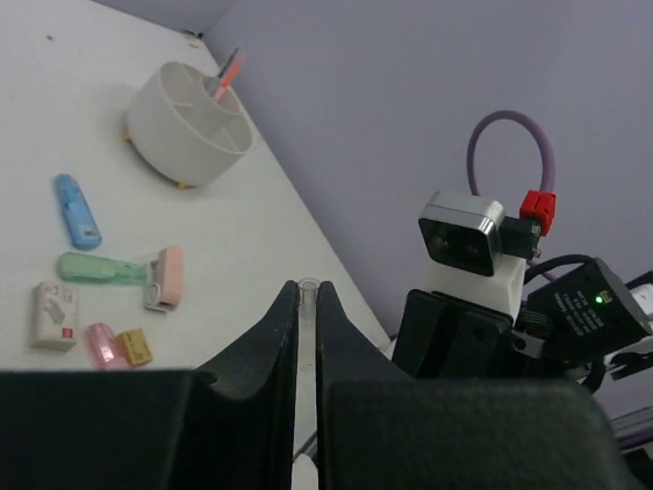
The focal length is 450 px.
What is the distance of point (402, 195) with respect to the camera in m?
0.820

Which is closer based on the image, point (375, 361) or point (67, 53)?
point (375, 361)

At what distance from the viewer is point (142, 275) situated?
46.8 centimetres

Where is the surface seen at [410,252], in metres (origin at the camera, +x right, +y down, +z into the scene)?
(0.154, 0.014, 0.829)

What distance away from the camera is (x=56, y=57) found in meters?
0.552

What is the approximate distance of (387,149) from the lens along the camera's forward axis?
0.820 meters

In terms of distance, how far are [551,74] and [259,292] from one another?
0.552 m

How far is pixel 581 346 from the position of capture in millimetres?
277

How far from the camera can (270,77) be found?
2.953ft

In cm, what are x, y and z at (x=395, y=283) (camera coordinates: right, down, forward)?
(12.9, 7.2, 84.9)

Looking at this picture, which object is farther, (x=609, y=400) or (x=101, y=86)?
(x=609, y=400)

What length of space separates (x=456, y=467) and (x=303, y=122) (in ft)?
2.921

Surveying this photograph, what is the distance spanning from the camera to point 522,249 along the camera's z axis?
0.234m

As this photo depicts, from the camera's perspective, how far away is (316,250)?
797 millimetres

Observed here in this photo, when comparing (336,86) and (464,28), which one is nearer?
(464,28)

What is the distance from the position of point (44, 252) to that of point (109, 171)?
14.6 cm

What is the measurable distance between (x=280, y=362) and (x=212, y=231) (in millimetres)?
537

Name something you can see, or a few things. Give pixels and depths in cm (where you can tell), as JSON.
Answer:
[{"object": "white block", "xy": [55, 315], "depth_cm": 36.6}, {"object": "thin clear tube", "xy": [309, 293]}]
